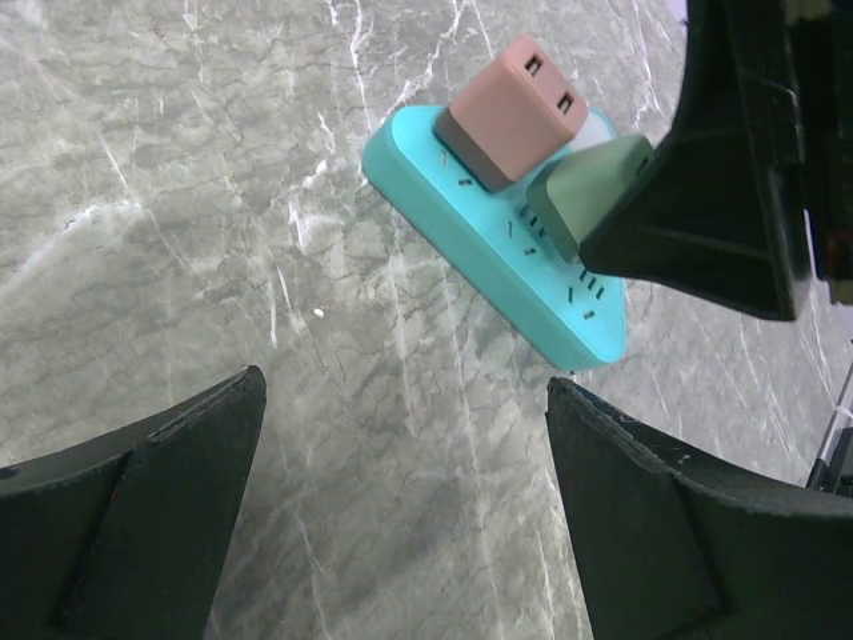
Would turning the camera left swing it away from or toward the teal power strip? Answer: away from
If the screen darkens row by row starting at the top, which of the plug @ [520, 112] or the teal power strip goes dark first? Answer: the plug
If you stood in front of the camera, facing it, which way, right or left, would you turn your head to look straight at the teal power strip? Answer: left
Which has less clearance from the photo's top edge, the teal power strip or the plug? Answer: the plug
